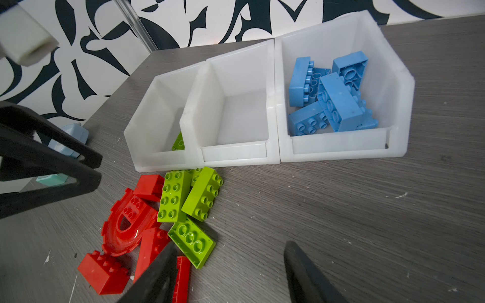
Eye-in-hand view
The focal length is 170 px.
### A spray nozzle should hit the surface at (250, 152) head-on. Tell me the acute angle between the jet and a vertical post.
43°

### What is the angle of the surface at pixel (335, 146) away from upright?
49°

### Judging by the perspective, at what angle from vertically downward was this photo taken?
38°

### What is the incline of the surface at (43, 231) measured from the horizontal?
0°

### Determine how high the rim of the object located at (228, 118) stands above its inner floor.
7.7 cm

